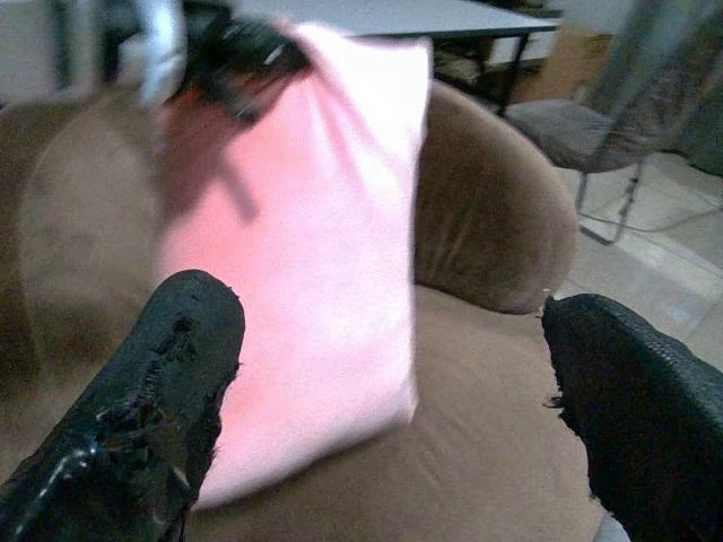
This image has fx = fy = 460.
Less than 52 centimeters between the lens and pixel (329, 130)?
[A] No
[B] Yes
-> [B]
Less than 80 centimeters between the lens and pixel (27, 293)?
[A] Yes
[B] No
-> [A]
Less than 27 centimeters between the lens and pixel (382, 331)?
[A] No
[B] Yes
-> [A]
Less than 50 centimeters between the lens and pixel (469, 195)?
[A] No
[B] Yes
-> [A]
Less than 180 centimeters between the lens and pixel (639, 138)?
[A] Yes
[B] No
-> [A]
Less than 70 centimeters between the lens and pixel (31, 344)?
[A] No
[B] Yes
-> [B]
